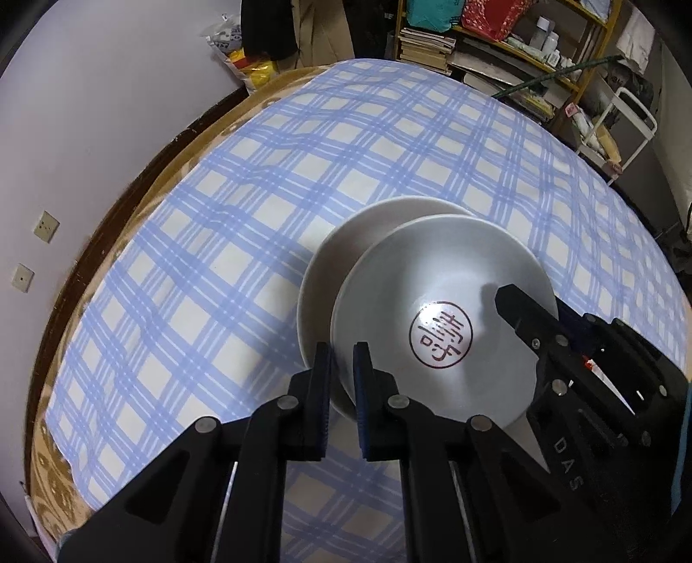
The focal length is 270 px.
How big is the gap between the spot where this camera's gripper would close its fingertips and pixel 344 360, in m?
0.007

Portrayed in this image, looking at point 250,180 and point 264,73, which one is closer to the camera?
point 250,180

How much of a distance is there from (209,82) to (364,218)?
1093 millimetres

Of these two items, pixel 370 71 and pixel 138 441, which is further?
pixel 370 71

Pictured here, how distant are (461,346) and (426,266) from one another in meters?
0.055

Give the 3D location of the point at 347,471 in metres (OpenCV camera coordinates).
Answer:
(0.003, 0.133, 0.154)

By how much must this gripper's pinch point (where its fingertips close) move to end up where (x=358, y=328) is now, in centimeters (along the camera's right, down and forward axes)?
(0.9, -1.0, 0.9)

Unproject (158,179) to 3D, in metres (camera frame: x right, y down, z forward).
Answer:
(-0.332, -0.185, 0.371)

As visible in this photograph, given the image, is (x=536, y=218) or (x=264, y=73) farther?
(x=264, y=73)

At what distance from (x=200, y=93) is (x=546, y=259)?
3.831 ft

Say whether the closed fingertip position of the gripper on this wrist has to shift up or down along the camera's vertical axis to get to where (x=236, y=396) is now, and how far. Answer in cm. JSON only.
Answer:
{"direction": "down", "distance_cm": 4.7}

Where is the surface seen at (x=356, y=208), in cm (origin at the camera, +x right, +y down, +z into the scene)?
(1.2, -6.0, 21.7)

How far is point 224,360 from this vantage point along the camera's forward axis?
177 mm

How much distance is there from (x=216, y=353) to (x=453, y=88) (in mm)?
462

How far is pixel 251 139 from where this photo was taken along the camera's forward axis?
0.882ft

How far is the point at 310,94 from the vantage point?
0.300 m

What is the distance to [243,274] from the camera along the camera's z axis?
0.201 m

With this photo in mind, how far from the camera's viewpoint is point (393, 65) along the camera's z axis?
34.6 centimetres

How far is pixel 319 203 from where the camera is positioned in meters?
0.220

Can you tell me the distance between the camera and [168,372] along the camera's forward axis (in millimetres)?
169

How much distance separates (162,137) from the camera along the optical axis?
0.731 metres

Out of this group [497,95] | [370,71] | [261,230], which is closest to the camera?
[261,230]

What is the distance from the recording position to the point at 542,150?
26.2cm

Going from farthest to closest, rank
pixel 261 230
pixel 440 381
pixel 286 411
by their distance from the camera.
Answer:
pixel 261 230, pixel 440 381, pixel 286 411

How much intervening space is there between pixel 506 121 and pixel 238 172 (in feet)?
1.202

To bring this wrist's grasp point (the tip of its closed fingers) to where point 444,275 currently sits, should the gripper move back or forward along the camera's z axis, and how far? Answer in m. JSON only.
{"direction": "forward", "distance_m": 0.022}

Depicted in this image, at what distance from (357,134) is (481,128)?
0.172 metres
